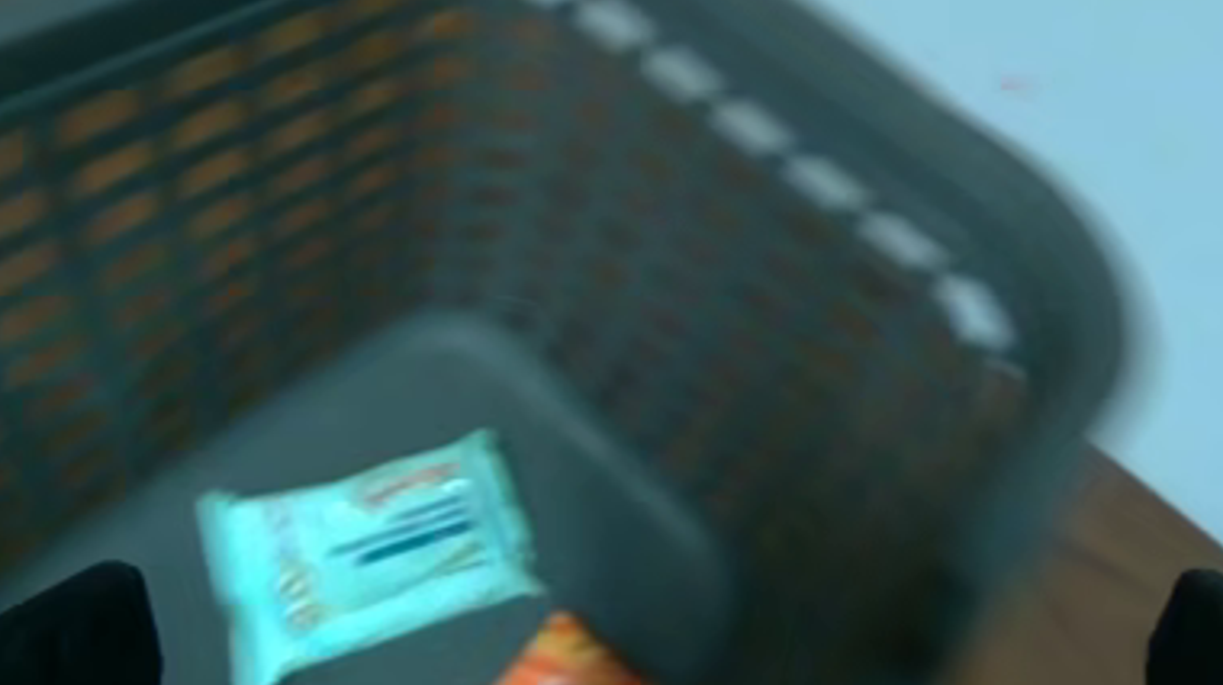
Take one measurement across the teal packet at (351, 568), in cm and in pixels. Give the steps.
Actual size ≈ 13.0 cm
Endpoints: (221, 598), (526, 529)
Apparent size = √((526 − 221)² + (598 − 529)²) = 313 px
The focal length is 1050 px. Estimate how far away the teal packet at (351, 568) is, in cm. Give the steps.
Depth = focal length × actual size / apparent size = 1050 × 13.0 / 313 = 43.6 cm
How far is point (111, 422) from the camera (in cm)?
40.6
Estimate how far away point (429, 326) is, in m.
0.537
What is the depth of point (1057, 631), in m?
0.559
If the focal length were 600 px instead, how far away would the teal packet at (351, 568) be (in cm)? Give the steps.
Depth = focal length × actual size / apparent size = 600 × 13.0 / 313 = 24.9 cm
